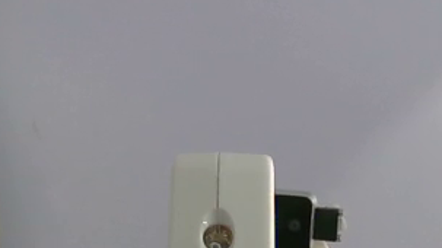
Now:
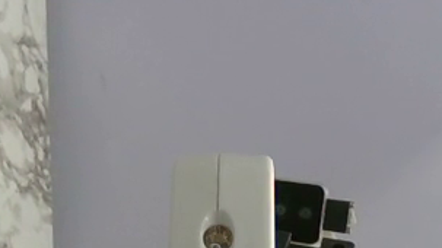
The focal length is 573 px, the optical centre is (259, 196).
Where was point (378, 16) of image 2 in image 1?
[297, 25]
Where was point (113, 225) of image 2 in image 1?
out of view
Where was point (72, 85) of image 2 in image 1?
[4, 138]
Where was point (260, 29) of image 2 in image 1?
[185, 55]
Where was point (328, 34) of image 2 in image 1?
[252, 49]
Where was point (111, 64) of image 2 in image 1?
[41, 112]
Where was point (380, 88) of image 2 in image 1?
[310, 93]
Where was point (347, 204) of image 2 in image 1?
moved
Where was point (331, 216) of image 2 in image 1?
moved
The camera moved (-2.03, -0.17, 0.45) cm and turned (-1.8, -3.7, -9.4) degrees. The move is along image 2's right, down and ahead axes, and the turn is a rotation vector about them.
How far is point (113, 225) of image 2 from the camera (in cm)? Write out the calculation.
In image 1: out of view, so can't triangulate
Depth by eye ≈ 84.8 cm
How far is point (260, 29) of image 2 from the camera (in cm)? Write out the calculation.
In image 1: (185, 55)
Lens distortion: small
Without the rotation = (185, 55) rotated by (1.8, 3.7, 9.4) degrees = (247, 29)
Disparity in x = 247 − 260 = -13 px
Pixels from centre = 247 − 259 = -12 px
Depth = (focal length × move right − pixels from centre × move ahead) / disparity = (573 × (-2.03) − (-12) × 0.45) / (-13) = (-1163.19 − (-5.4)) / (-13) = -1157.79 / (-13) = 89.1 cm
